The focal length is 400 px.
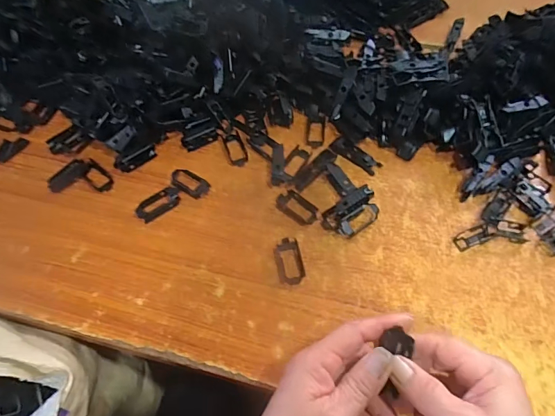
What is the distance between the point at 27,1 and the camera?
62.0 cm

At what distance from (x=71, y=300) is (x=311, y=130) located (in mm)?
327

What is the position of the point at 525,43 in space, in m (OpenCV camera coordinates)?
(0.326, -0.217, 0.504)

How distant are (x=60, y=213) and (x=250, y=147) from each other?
0.23m

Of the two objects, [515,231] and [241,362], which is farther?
[515,231]

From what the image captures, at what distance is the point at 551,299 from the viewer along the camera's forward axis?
1.195ft

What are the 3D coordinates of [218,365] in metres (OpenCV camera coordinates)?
(-0.052, 0.140, 0.355)

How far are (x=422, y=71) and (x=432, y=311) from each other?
0.28 meters

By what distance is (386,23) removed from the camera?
1.952 ft

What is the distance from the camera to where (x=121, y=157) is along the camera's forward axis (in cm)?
47.6

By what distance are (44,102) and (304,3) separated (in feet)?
1.28

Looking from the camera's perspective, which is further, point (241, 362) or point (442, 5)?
point (442, 5)

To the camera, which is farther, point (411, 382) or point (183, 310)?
point (183, 310)

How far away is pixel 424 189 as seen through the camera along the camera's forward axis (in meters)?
0.45

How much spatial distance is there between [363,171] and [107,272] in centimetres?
30.1

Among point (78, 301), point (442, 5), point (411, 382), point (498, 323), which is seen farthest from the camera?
point (442, 5)

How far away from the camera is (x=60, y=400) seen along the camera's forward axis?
33.0 centimetres

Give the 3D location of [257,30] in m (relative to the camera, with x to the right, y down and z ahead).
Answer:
(-0.027, -0.236, 0.529)

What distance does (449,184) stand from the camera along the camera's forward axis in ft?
1.46

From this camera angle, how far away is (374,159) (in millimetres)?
467

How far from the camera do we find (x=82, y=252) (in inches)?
16.80

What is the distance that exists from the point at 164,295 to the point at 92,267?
0.282ft

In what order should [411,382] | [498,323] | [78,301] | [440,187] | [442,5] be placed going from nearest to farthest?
[411,382] < [498,323] < [78,301] < [440,187] < [442,5]
